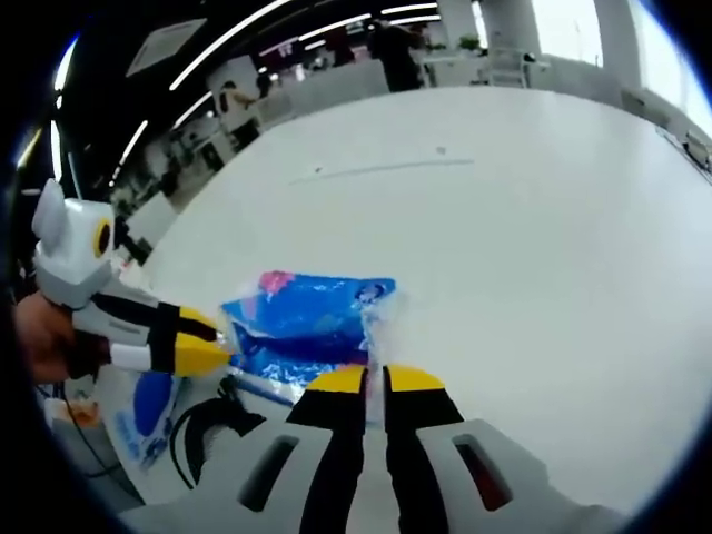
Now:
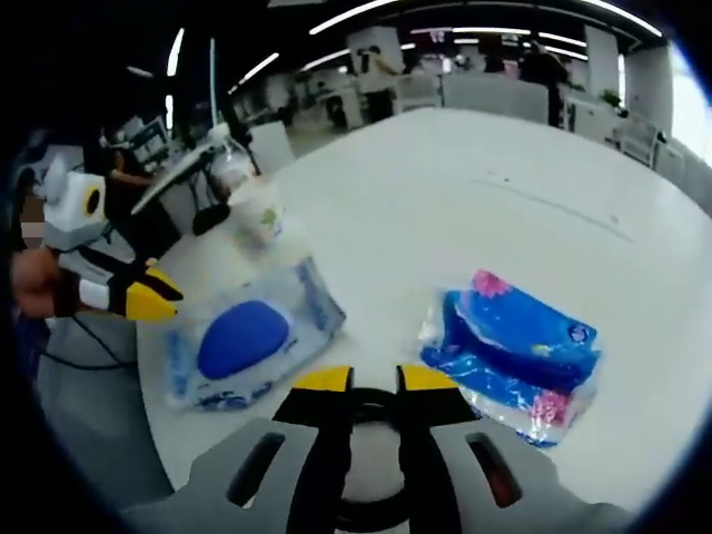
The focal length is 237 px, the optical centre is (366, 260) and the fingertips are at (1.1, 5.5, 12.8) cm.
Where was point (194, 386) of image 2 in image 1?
[141, 446]
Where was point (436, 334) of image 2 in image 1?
[234, 343]
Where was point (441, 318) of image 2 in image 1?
[232, 329]
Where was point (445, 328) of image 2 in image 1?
[238, 335]
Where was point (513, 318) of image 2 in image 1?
[296, 304]
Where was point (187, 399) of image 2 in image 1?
[140, 457]
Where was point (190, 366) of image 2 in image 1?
[135, 432]
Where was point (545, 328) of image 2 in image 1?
[330, 301]
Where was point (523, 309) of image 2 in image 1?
[308, 292]
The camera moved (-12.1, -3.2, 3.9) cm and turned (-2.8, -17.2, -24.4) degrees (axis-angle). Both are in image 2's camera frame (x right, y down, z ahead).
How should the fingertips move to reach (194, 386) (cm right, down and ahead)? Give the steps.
In image 1: (141, 446)
Lens distortion: large, but it mostly cancels out here
Without the rotation = (141, 446) rotated by (2.8, 17.2, 24.4) degrees = (213, 321)
Parallax in y = 321 - 386 = -65 px
Pixels from centre = 321 - 260 = 61 px
Depth = (focal length · move down - pixels from centre · move ahead) / parallax = (237 · (-3.2) - 61 · 3.9) / (-65) = (-758.4 - 237.9) / (-65) = -996.3 / (-65) = 15.3 cm
Right of the camera ≈ -16.1 cm
Down from the camera ≈ 11.8 cm
From the fingertips = (right, down, depth) - fingertips = (-16.1, 11.8, 15.3) - (1.1, 5.5, 12.8) = (-17.2, 6.3, 2.5) cm
Is that point where the fingertips would close? no
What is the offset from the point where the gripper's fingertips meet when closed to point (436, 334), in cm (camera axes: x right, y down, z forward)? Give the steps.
In image 1: (234, 343)
Lens distortion: too large to triangulate
Depth ≈ 15.4 cm
Right of the camera ≈ 4.9 cm
Down from the camera ≈ 5.1 cm
From the fingertips = (right, down, depth) - fingertips = (4.9, 5.1, 15.4) - (1.1, 5.5, 12.8) = (3.8, -0.4, 2.6) cm
Is that point where the fingertips would close? no
